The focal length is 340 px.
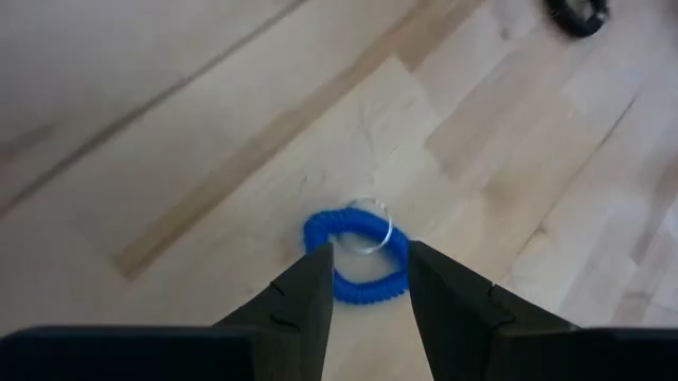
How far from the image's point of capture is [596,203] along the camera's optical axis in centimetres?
22.8

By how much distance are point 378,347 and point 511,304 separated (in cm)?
10.8

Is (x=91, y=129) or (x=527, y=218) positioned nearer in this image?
(x=91, y=129)

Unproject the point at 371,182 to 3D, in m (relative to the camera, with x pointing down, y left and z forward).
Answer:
(-0.005, -0.014, 0.164)

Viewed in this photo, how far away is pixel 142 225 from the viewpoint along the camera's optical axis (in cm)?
12.6

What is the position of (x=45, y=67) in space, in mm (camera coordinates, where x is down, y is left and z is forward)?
(-44, 103, 118)

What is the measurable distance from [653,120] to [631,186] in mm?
61

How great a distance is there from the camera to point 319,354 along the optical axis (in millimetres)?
76

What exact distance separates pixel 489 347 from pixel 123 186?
0.419 feet

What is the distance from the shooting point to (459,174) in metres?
0.184

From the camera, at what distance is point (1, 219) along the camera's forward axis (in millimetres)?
111

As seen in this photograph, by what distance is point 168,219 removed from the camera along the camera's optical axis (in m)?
0.130

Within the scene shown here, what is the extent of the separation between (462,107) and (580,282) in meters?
0.138

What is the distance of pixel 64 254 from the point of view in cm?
11.7

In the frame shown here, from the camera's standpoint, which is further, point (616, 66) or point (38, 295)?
point (616, 66)

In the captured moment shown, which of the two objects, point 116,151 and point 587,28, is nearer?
point 116,151

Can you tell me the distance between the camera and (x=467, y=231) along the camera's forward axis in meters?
0.184

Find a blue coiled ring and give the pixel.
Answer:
(355, 277)
